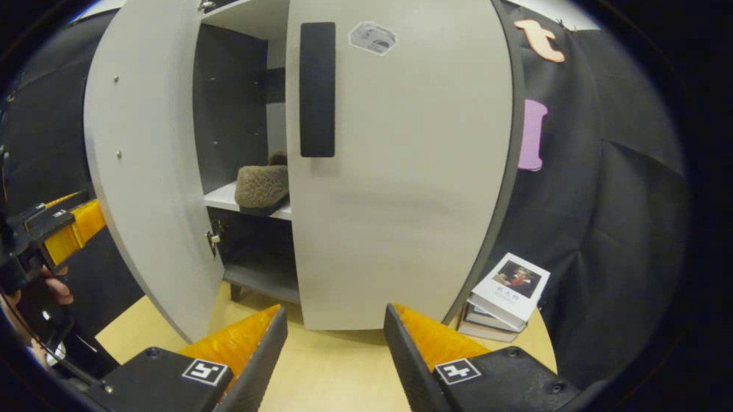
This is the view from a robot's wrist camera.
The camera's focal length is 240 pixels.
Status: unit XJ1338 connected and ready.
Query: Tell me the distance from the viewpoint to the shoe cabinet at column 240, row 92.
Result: Approx. 0.447 m
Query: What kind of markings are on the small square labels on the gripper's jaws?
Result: Black-and-white marker patterns
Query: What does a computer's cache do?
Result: It keeps frequently used data close at hand so it can be reached faster.
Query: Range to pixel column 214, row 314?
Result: Approx. 0.440 m
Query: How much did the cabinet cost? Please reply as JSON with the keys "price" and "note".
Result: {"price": null, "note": "The photo doesn't show what the cabinet cost."}
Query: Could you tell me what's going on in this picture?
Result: A gripper with orange and black jaws faces a pale cabinet with one door open, showing a fuzzy brown item on a shelf, while a stack of books sits to the right.
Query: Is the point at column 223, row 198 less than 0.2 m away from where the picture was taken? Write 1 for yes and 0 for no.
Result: 0
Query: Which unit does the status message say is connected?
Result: XJ1338
